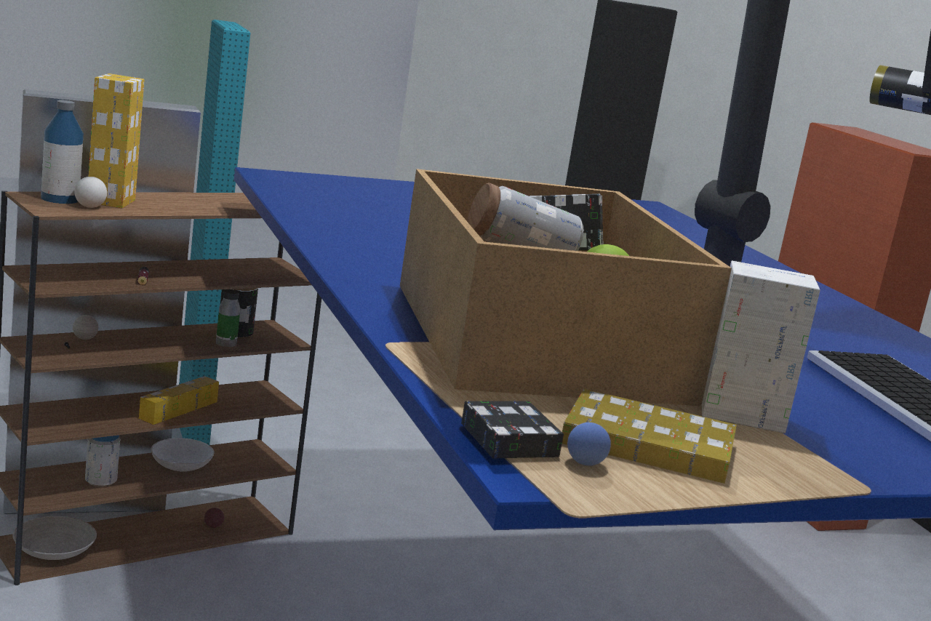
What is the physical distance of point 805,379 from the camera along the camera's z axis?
63.47 inches

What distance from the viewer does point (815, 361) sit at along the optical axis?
1.684m

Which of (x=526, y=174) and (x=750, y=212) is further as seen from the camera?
(x=526, y=174)

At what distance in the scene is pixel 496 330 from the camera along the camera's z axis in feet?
4.462

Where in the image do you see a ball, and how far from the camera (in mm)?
[588,443], 1196 mm

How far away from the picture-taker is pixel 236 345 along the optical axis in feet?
8.194

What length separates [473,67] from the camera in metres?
6.065

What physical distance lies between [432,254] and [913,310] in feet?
6.019

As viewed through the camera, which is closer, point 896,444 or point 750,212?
point 896,444

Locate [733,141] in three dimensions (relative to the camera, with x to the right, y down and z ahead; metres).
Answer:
(0.391, -0.247, 1.785)

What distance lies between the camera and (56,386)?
252.0cm

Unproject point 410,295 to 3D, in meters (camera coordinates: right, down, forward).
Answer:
(-0.074, -0.020, 1.661)

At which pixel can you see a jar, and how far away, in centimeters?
(522, 220), 149.3 centimeters

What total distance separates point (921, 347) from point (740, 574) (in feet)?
3.639

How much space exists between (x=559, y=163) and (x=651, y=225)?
4.023 metres

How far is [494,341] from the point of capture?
1.364 meters

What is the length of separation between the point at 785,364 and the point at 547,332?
0.270m

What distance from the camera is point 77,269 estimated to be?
234.9 cm

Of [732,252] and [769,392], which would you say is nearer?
[769,392]
